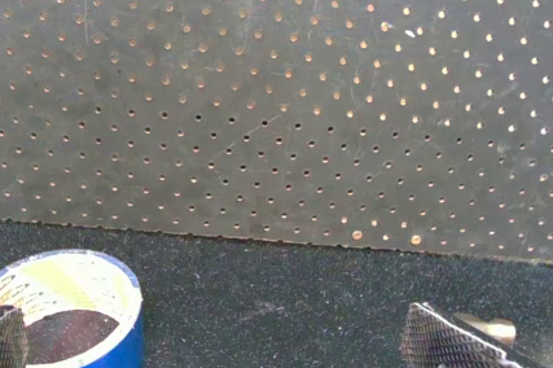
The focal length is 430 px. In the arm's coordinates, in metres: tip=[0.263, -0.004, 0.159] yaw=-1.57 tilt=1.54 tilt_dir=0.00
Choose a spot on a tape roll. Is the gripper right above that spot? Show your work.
Tape roll: at (67, 281)
Spot straight below the gripper: below the picture
Offset right in the picture: about -0.090 m
Offset up in the picture: about 0.133 m
Picture right, in the arm's axes = (cos(yaw), sin(yaw)) = (cos(-1.57), sin(-1.57)) = (0.001, -1.000)
Picture up, in the arm's axes = (-sin(yaw), cos(yaw)) = (1.000, 0.001)
Move = offset right * picture right + offset up * picture up = -0.090 * (0.001, -1.000) + 0.133 * (1.000, 0.001) = (0.133, 0.090) m
Goal = tip + move = (0.263, -0.004) + (0.133, 0.090) = (0.396, 0.086) m
Length of the move = sqrt(0.133^2 + 0.090^2) = 0.161 m
Lined up (within 0.02 m)? 0.161 >= 0.02, so no
